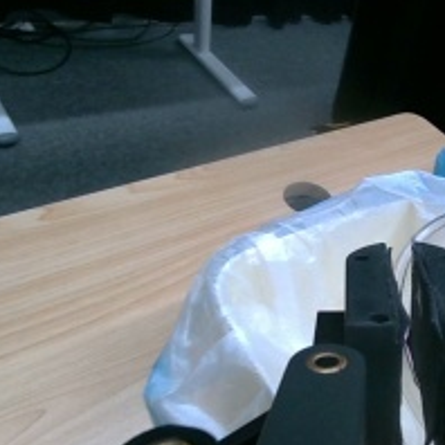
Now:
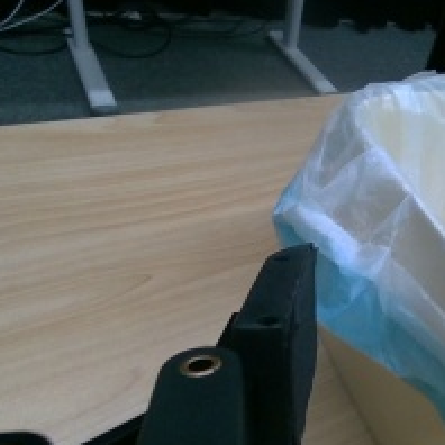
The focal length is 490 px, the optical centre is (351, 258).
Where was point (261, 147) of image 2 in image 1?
[157, 233]
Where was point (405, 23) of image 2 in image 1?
[320, 16]
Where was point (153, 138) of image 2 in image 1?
[39, 240]
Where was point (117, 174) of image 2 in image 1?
[1, 292]
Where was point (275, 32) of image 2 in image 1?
[185, 36]
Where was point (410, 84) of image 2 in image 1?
[274, 230]
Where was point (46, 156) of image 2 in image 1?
out of view
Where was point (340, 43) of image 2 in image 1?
[255, 42]
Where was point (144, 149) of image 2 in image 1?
[30, 256]
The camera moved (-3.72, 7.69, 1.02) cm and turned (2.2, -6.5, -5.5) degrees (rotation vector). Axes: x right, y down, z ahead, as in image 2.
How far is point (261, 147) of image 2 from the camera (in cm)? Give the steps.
Same point in image 1: (157, 233)
Lens distortion: small
Corrected for the turn = (157, 233) rotated by (-2.2, 6.5, 5.5) degrees = (221, 237)
Parallax in y = 237 − 147 = 90 px
Pixels from centre = 237 − 258 = -21 px
Depth = (focal length × move down − pixels from centre × move ahead) / parallax = (490 × 7.69 − (-21) × 1.02) / 90 = (3768.1 − (-21.42)) / 90 = 3789.52 / 90 = 42.1 cm
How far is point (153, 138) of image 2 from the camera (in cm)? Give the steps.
Same point in image 1: (39, 240)
Lens distortion: small
Corrected for the turn = (39, 240) rotated by (-2.2, 6.5, 5.5) degrees = (115, 234)
Parallax in y = 234 − 138 = 96 px
Pixels from centre = 234 − 258 = -24 px
Depth = (focal length × move down − pixels from centre × move ahead) / parallax = (490 × 7.69 − (-24) × 1.02) / 96 = (3768.1 − (-24.48)) / 96 = 3792.58 / 96 = 39.5 cm
